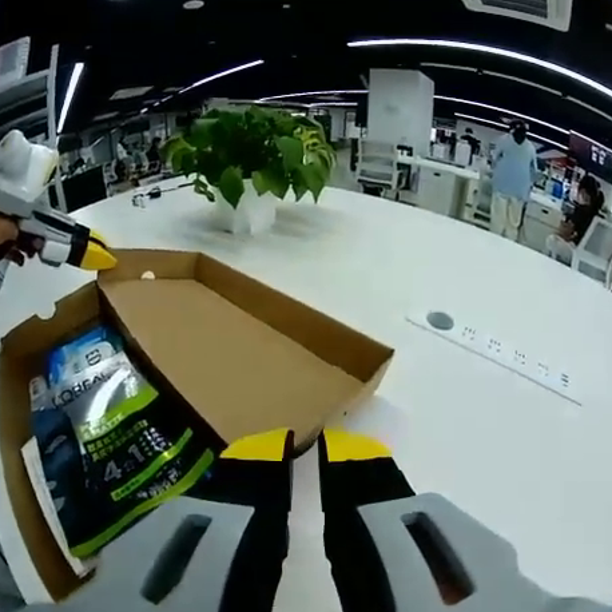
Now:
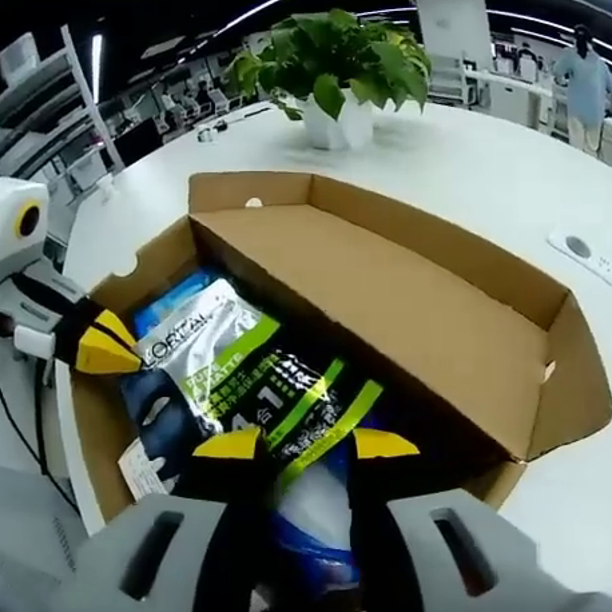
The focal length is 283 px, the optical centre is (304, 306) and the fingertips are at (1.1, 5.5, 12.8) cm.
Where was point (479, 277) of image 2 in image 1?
[313, 344]
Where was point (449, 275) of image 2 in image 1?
[289, 342]
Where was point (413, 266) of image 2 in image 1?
[258, 335]
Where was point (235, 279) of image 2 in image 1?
[125, 343]
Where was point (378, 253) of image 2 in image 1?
[233, 324]
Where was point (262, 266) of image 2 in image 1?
[137, 340]
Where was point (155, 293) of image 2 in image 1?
[65, 338]
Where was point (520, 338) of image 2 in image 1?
[328, 389]
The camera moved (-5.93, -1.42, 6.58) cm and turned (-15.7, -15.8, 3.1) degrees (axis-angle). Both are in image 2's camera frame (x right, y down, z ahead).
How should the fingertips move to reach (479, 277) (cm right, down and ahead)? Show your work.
Same point in image 1: (313, 344)
Lens distortion: too large to triangulate
Estimated depth ≈ 20.0 cm
Right of the camera ≈ 14.3 cm
Down from the camera ≈ -2.4 cm
From the fingertips = (right, down, depth) − fingertips = (14.3, -2.4, 20.0) − (1.1, 5.5, 12.8) = (13.2, -7.9, 7.2) cm
Between the fingers? no
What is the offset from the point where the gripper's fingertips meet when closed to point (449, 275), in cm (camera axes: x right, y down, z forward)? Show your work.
Same point in image 1: (289, 342)
Lens distortion: too large to triangulate
Estimated depth ≈ 21.1 cm
Right of the camera ≈ 12.0 cm
Down from the camera ≈ -2.5 cm
From the fingertips = (right, down, depth) − fingertips = (12.0, -2.5, 21.1) − (1.1, 5.5, 12.8) = (10.9, -8.0, 8.3) cm
Between the fingers? no
